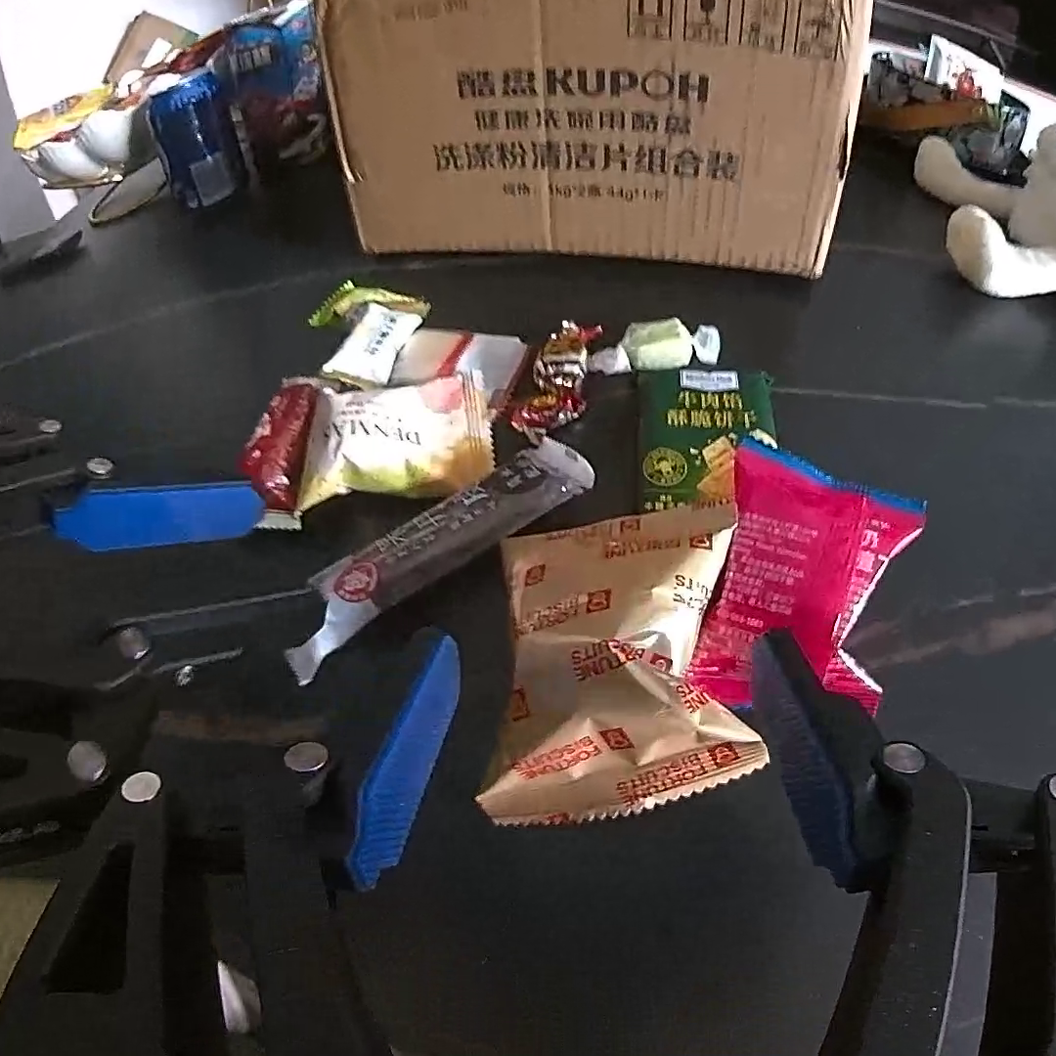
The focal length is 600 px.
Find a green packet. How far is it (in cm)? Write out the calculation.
Location: (699, 439)
Edge pixels: (637, 436), (776, 434)
Apparent size = sqrt((776 - 637)^2 + (436 - 434)^2) = 139 px
Real size: about 4.7 cm
Distance = focal length * real size / apparent size = 600 * 4.7 / 139 = 20.3 cm
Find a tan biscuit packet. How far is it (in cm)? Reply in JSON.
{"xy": [626, 664], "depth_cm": 12.0}
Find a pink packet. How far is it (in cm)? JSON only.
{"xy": [802, 566], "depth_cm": 14.1}
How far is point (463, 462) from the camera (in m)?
0.195
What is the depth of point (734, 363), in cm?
23.3
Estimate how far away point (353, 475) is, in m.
0.181
